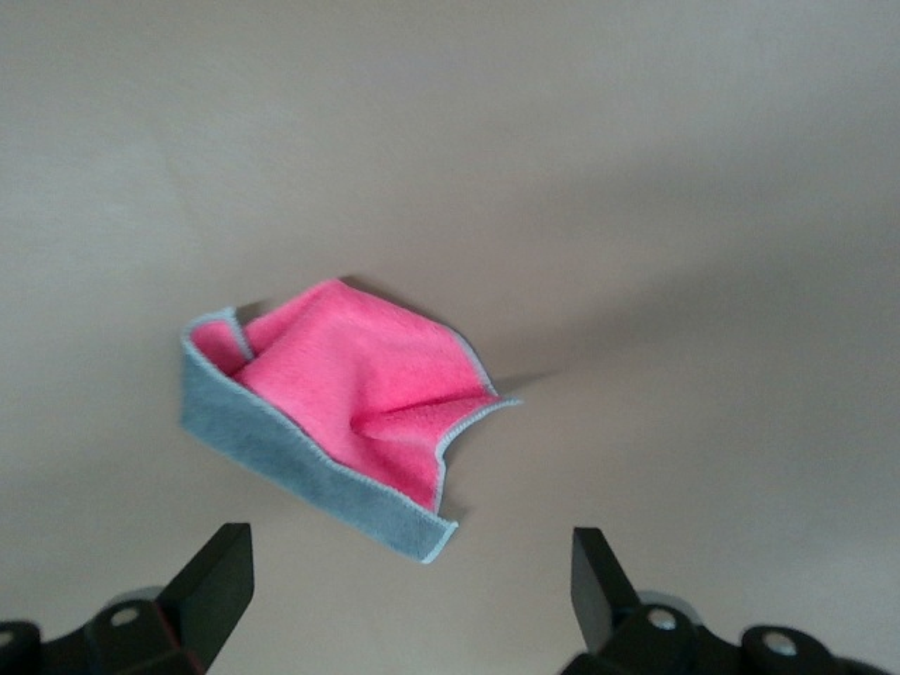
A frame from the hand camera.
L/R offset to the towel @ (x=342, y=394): left by 5.4cm
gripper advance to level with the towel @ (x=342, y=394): 16.6cm
